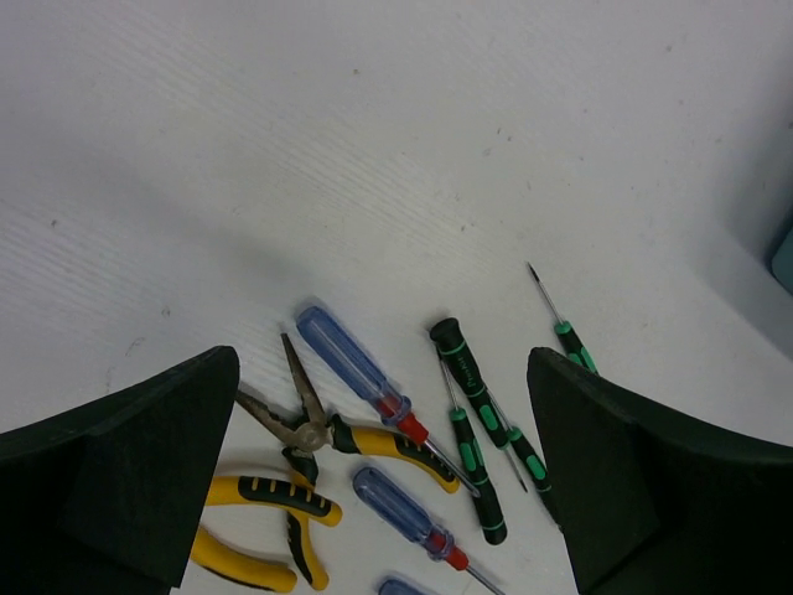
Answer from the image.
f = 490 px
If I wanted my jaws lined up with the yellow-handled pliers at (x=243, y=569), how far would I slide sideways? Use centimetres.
left 8.1

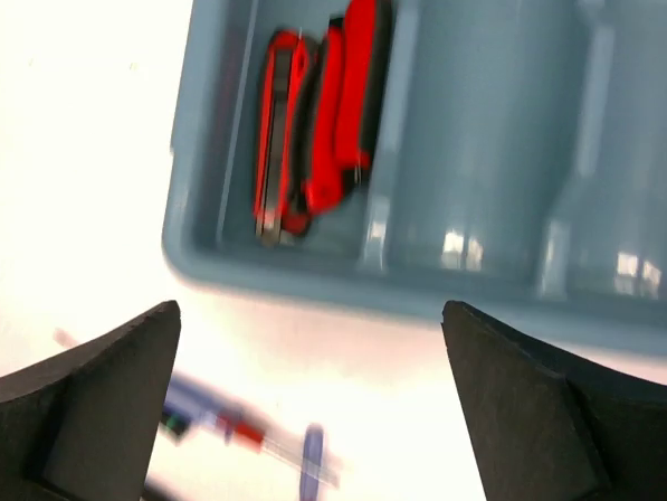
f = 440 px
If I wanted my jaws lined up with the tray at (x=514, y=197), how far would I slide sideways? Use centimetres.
right 15.3

